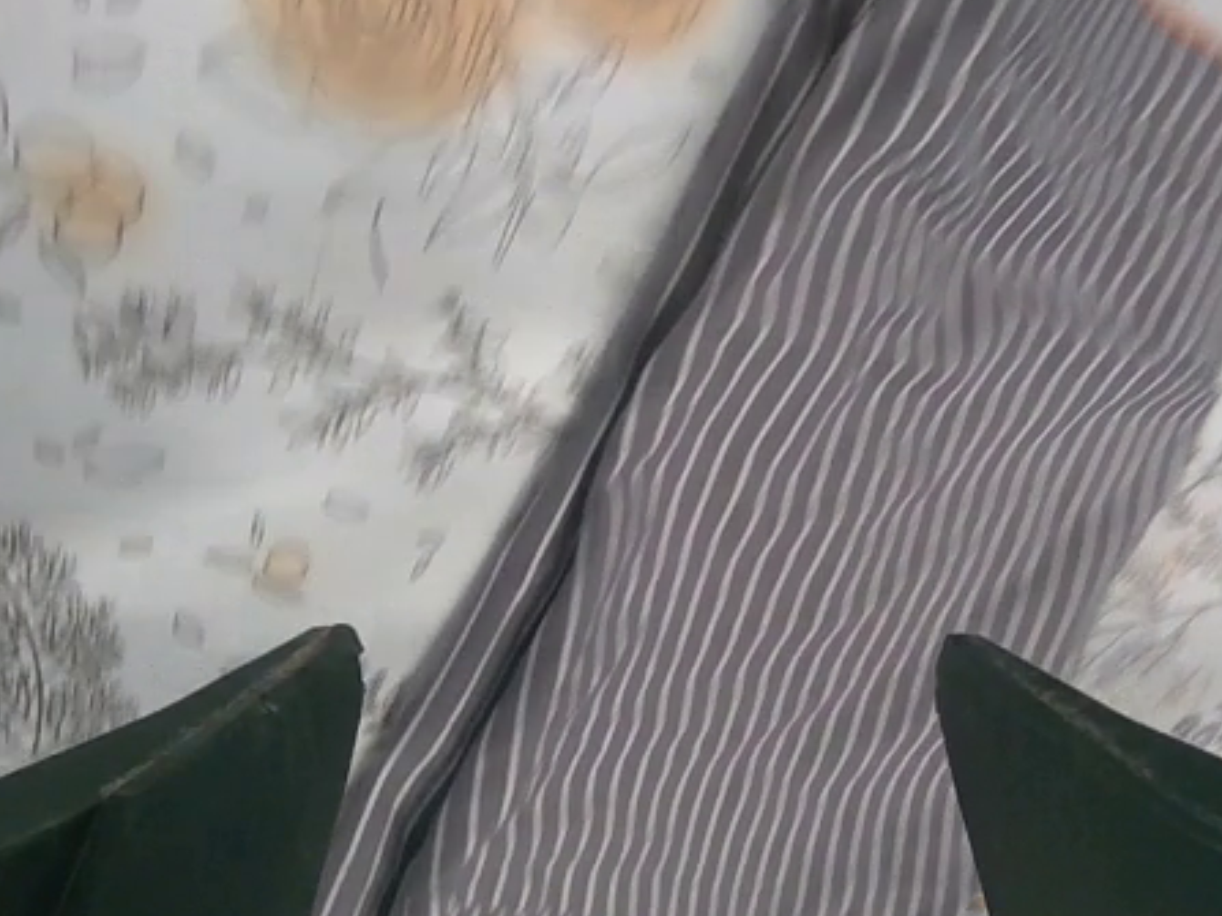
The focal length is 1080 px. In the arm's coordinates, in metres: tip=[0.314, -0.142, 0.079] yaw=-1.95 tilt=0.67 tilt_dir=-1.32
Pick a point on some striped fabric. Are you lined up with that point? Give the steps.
Striped fabric: pixel (892, 416)
Going straight down, the gripper lands at: (467, 485)
Error right in the picture ~ 0.090 m
Error up in the picture ~ -0.002 m
Picture right, in the arm's axes = (cos(yaw), sin(yaw)) = (cos(-1.95), sin(-1.95)) = (-0.370, -0.929)
Picture up, in the arm's axes = (-sin(yaw), cos(yaw)) = (0.929, -0.370)
Move = error right * picture right + error up * picture up = 0.090 * (-0.370, -0.929) + (-0.002) * (0.929, -0.370) = (-0.035, -0.083) m
Goal = tip + move = (0.314, -0.142) + (-0.035, -0.083) = (0.279, -0.225) m
Length of the move = sqrt((-0.035)**2 + (-0.083)**2) = 0.090 m
Lined up (within 0.02 m)? 0.090 >= 0.02, so no
